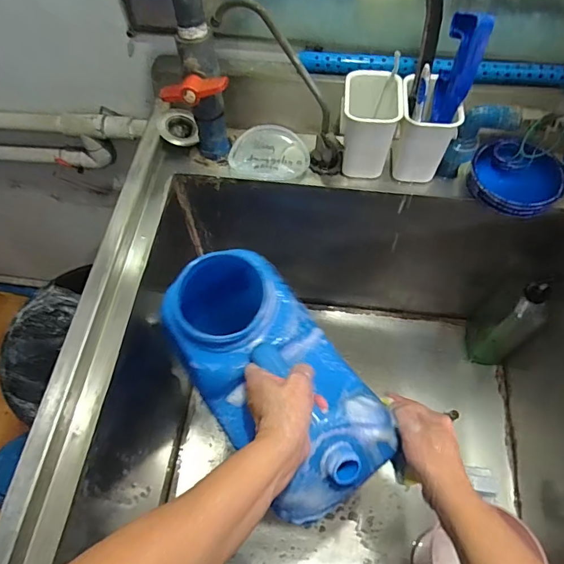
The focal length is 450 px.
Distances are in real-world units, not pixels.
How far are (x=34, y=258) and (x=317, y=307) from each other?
3.804ft

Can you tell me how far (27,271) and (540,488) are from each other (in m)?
1.666

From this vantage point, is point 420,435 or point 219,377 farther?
point 219,377

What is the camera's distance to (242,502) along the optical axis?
1.147 ft

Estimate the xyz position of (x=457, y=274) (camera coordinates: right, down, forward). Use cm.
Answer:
(36.2, -1.6, 91.7)

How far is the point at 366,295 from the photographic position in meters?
0.949

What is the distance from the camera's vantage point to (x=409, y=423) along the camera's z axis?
1.499 feet

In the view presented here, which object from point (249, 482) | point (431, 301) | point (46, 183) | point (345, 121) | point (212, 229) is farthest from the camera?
point (46, 183)

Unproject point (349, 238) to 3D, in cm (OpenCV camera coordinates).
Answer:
(14.1, -9.3, 93.8)

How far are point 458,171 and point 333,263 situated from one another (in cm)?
35.7

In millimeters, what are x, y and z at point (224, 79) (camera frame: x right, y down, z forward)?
(-71, -249, 548)

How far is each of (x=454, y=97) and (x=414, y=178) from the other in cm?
12.2

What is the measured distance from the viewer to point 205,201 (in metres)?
0.709

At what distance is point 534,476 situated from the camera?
0.809 metres

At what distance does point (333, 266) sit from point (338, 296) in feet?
0.223

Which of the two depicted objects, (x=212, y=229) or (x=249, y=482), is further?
(x=212, y=229)

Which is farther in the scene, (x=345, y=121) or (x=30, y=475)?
(x=345, y=121)

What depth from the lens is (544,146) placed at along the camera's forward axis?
568 mm

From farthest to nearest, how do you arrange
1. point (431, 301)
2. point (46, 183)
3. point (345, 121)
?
point (46, 183) > point (431, 301) > point (345, 121)

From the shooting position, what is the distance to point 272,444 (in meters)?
0.378

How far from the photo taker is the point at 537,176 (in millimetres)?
623

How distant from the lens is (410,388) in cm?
91.0

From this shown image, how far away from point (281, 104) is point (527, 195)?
0.379 m
